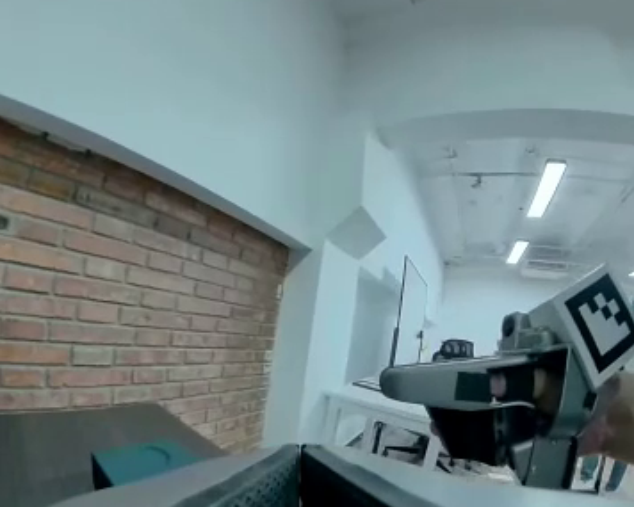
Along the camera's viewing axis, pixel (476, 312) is 477.8 cm out.
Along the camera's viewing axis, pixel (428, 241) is 396.4 cm out.
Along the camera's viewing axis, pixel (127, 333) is 63.8 cm out.
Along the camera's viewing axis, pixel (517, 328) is 18.5 cm out.
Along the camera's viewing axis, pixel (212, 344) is 89.9 cm out.
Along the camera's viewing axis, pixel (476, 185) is 324.1 cm out.
